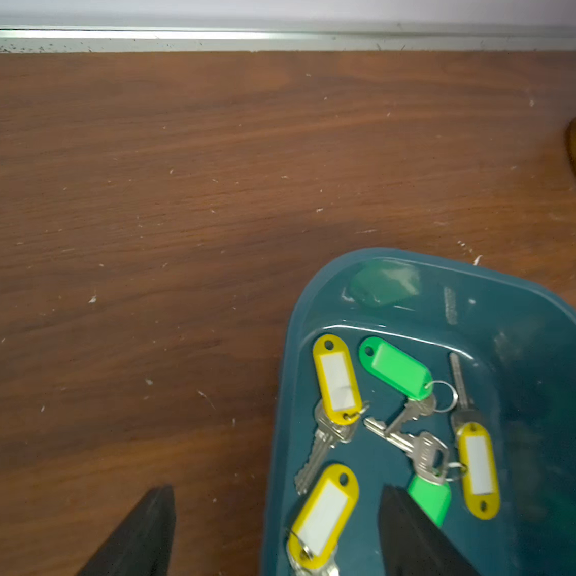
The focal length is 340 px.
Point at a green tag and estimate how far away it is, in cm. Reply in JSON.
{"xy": [385, 360], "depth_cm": 20.6}
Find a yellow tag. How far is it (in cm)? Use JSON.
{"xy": [331, 353], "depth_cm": 20.2}
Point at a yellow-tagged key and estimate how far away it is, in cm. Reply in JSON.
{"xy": [473, 442], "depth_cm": 20.2}
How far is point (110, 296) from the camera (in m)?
0.191
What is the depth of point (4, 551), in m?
0.149
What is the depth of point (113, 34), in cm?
26.0
